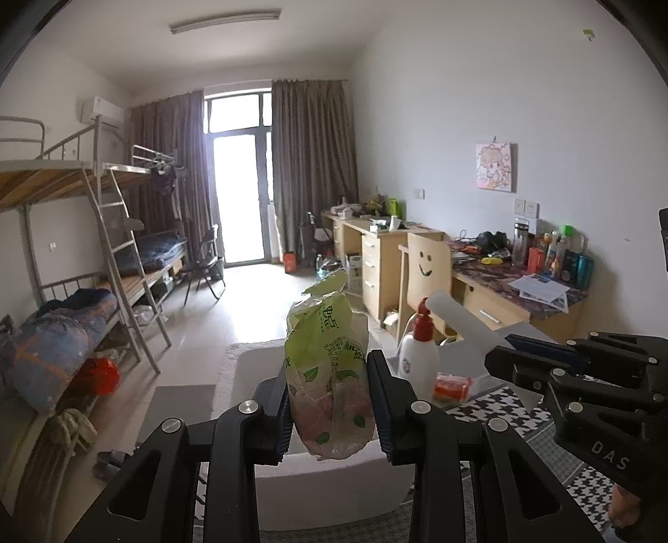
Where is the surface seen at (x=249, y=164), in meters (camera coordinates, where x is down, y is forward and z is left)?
(-1.537, 3.366, 1.186)

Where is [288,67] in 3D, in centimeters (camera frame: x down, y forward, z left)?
(-293.8, 288.0, 64.4)

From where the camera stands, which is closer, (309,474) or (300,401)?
(300,401)

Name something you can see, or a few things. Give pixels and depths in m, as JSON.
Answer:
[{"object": "white foam box", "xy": [332, 475], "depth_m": 0.140}, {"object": "roll", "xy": [459, 317], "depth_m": 0.155}]

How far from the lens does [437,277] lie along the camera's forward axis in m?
1.111

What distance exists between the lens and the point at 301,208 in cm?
354.5

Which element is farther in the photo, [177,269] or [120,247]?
[177,269]

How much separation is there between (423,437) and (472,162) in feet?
6.018

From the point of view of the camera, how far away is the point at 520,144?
1041mm

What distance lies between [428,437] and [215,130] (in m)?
4.062

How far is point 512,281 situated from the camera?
2.858 ft

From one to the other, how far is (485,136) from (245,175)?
3.082 meters

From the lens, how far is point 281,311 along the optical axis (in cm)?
235.6

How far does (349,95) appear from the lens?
3.232 meters

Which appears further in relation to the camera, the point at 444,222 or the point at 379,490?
the point at 444,222

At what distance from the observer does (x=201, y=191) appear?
121.66 inches

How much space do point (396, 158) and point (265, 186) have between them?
192.2cm

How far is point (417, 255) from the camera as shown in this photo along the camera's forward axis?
1.253 metres
